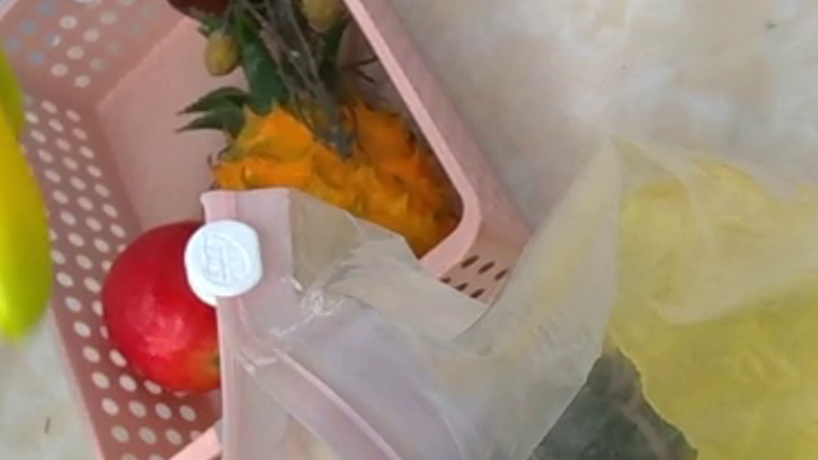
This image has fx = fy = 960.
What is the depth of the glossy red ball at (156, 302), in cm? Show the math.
Actual size ≈ 7.5 cm
Endpoints: (145, 231), (171, 391)
Size in pixels = √((171 - 145)² + (391 - 231)²) = 162 px
Distance from the camera = focal length × actual size / size in pixels = 960 × 7.5 / 162 = 44.4 cm
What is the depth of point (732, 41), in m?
0.40
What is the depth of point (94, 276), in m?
0.49
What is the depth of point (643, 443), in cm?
34.4
